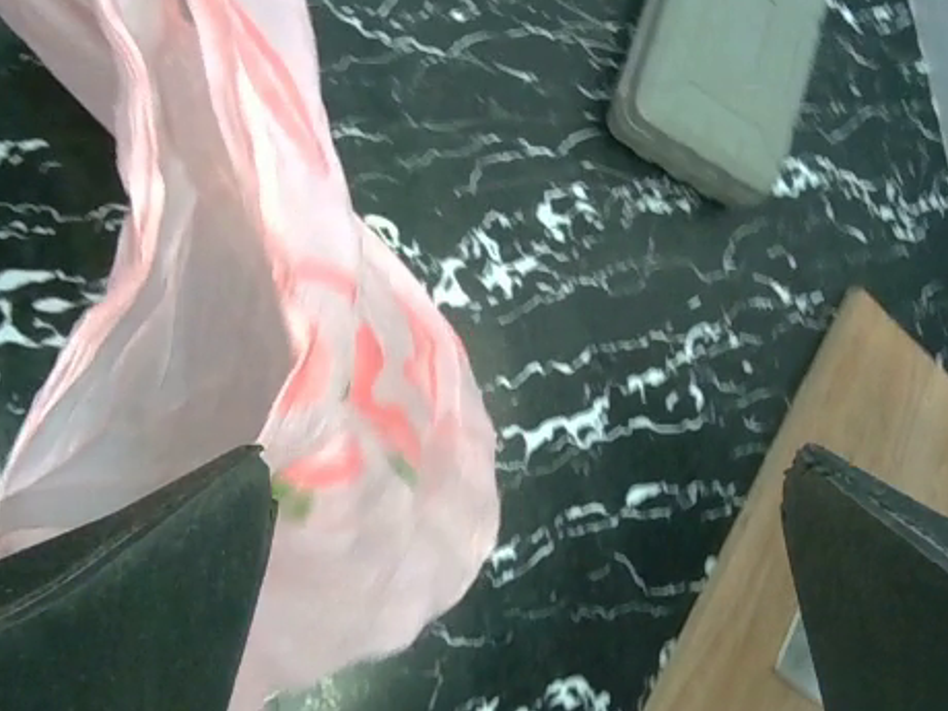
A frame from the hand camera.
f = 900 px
**How far must I push the gripper forward so the fingertips line up with the pink bag seen at column 260, row 254 (cm)? Leave out the unit.**
8.0

**aim check on the pink bag seen at column 260, row 254, tolerance 4 cm
Write 1 for yes and 0 for no.**
0

